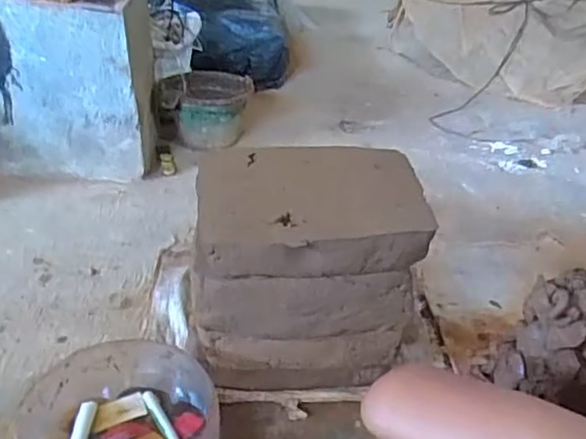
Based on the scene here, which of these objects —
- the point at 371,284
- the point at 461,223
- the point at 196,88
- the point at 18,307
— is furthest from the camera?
the point at 196,88

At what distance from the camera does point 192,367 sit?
0.833 m

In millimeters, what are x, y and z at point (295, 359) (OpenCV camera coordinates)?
(3, 205, 852)

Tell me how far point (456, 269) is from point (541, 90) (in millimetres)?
1142

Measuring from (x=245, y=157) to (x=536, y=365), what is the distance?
1.723 ft

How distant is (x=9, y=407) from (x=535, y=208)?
3.923ft

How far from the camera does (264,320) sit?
2.612 ft

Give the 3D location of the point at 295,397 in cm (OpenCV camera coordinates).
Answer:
(0.4, 27.4, 89.5)

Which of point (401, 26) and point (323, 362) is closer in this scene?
point (323, 362)

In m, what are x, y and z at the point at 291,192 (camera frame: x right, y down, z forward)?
(-0.001, -0.033, 0.800)

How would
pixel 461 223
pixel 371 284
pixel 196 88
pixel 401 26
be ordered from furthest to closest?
pixel 401 26 > pixel 196 88 > pixel 461 223 > pixel 371 284

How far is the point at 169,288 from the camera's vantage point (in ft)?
3.559

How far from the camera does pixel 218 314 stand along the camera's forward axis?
30.90 inches

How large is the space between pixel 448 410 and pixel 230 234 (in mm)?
330

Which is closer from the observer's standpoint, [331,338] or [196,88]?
[331,338]

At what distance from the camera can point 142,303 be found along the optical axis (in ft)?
3.548

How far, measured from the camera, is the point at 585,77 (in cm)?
205.7

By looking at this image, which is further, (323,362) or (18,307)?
(18,307)

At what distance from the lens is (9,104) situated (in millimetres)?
1367

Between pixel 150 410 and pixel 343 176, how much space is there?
0.428 meters

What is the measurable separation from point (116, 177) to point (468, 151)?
3.177 ft

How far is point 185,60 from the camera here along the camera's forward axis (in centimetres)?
172.8

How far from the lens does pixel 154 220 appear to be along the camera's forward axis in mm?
1333
